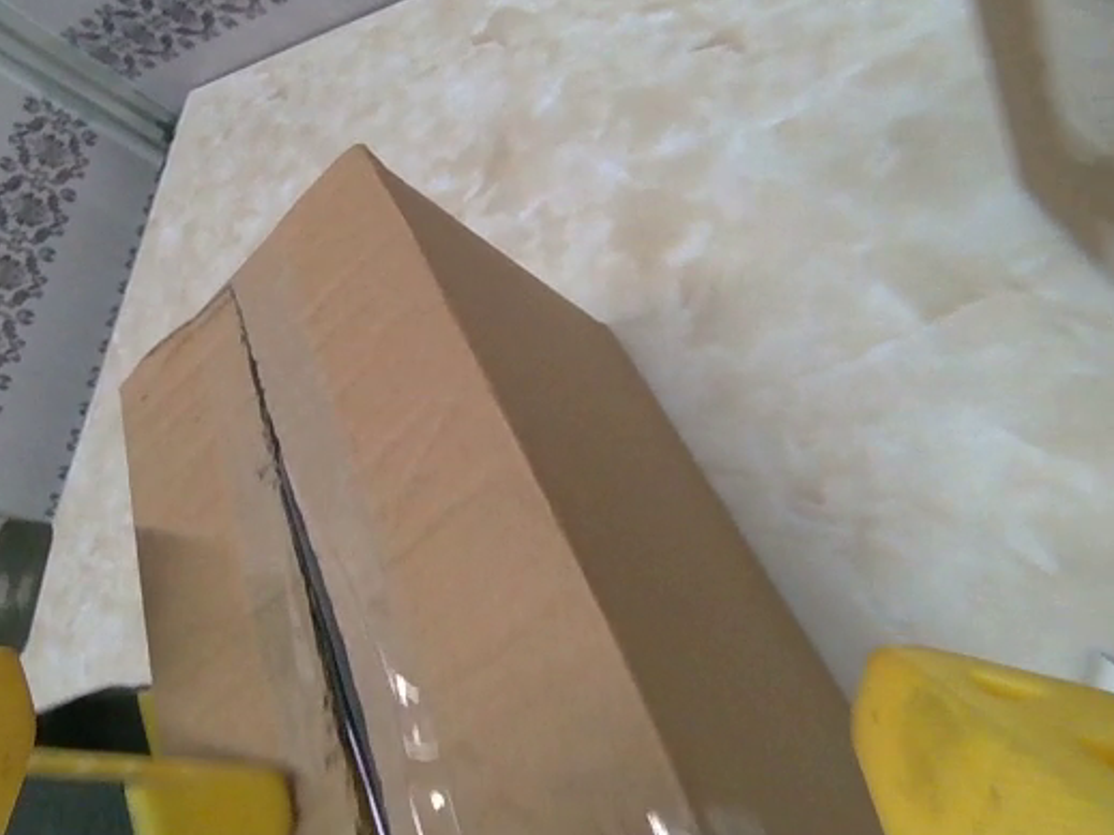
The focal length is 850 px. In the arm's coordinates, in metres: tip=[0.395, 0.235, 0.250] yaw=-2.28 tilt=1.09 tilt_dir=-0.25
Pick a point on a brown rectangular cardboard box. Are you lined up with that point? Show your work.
Brown rectangular cardboard box: at (574, 655)
Where the gripper would land if lowered vertically: (936, 751)
Offset right in the image ≈ -0.027 m
Offset up in the image ≈ 0.014 m
Image right, in the arm's axes = (cos(yaw), sin(yaw)) = (cos(-2.28), sin(-2.28)) = (-0.651, -0.759)
Image up, in the arm's axes = (-sin(yaw), cos(yaw)) = (0.759, -0.651)
Move = offset right * image right + offset up * image up = -0.027 * (-0.651, -0.759) + 0.014 * (0.759, -0.651) = (0.028, 0.011) m
Goal = tip + move = (0.395, 0.235) + (0.028, 0.011) = (0.423, 0.246) m
Length of the move = sqrt(0.028^2 + 0.011^2) = 0.030 m
Lined up (within 0.02 m)? 0.030 >= 0.02, so no
